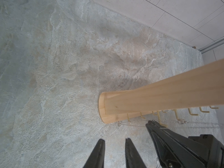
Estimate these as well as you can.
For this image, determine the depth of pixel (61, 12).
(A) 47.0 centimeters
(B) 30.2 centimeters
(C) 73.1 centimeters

(B) 30.2 centimeters

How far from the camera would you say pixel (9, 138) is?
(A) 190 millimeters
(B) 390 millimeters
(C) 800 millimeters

(A) 190 millimeters

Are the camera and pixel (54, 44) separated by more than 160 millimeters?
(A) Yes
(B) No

(A) Yes

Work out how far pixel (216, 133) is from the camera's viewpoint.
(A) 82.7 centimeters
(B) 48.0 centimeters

(B) 48.0 centimeters

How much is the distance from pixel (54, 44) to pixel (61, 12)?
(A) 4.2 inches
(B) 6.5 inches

(A) 4.2 inches

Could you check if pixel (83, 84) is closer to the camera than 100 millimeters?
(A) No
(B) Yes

(A) No

